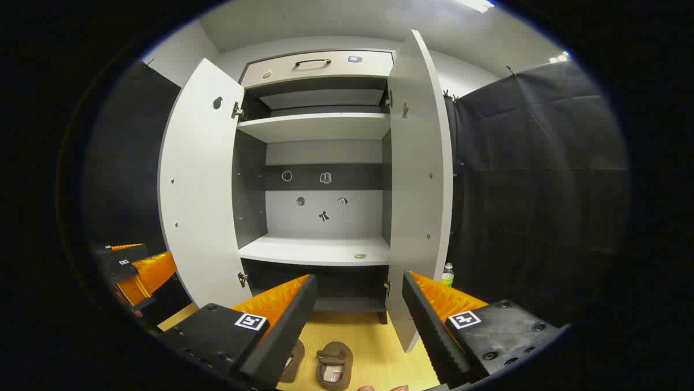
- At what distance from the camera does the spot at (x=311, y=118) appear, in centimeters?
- about 46.8 cm
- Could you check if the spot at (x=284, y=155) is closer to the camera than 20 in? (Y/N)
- N
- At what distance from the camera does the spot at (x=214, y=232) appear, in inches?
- about 14.7 in
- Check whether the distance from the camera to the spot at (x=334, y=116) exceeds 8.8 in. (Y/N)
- Y
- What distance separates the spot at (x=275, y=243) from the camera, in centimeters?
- about 60.9 cm
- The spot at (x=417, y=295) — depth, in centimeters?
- about 10.0 cm
